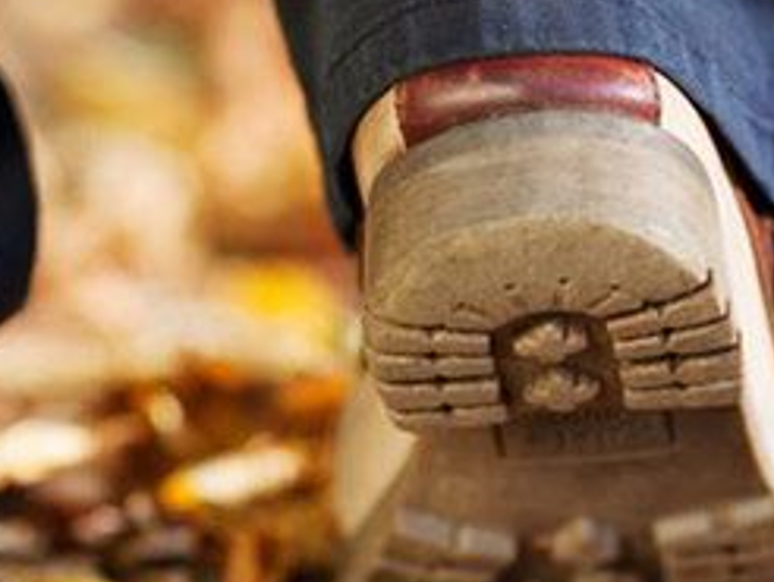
Operator: Before the grasp: does the shoe heel near (545,275) fit within a 1 inch grip aperture?
Robot: no
Operator: dist the shoe near (561,347) to the shoe heel near (545,275)? Answer in inches. Roughly is fine. Reply in plain English.
Robot: Between the shoe near (561,347) and the shoe heel near (545,275), the distance is 1 inch.
Operator: depth from camera for the shoe near (561,347)
Answer in inches. Roughly is fine. Reply in plain English.
Robot: The image puts the shoe near (561,347) at a depth of 36 inches.
